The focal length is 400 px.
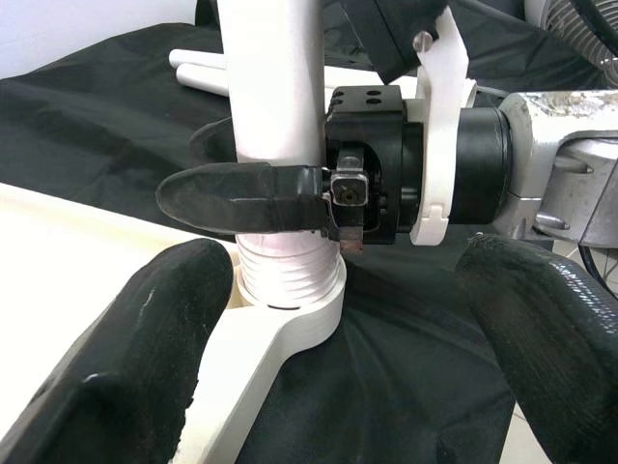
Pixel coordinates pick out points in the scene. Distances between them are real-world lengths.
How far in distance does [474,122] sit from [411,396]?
142 millimetres

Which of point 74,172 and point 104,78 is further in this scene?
point 104,78

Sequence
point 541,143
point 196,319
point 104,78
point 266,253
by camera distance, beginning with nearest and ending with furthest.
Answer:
point 196,319 → point 541,143 → point 266,253 → point 104,78

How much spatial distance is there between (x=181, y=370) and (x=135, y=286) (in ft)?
0.056

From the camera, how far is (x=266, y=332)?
0.192 meters

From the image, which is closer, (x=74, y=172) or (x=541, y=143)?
(x=541, y=143)

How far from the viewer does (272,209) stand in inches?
5.30

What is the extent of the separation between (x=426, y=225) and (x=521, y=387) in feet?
0.235

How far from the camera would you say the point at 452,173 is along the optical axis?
13.0 centimetres

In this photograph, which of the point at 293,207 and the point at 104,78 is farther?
the point at 104,78

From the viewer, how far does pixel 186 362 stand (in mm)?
73

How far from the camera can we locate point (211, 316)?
9.0 centimetres

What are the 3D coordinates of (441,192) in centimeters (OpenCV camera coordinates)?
(4.3, -1.3, 13.3)

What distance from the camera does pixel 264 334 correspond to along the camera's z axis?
0.625 ft

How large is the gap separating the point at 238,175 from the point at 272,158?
1.7cm

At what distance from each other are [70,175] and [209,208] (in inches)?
9.64

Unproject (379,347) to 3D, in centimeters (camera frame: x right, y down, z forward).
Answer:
(3.7, 6.7, 22.6)

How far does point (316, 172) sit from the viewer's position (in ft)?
0.442

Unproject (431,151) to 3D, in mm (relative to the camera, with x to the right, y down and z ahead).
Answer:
(38, -26, 128)

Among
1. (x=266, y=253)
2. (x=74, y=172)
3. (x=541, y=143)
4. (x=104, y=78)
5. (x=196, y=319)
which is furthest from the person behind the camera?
(x=104, y=78)

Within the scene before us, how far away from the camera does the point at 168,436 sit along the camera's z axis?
0.221 feet

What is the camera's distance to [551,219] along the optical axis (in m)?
0.137
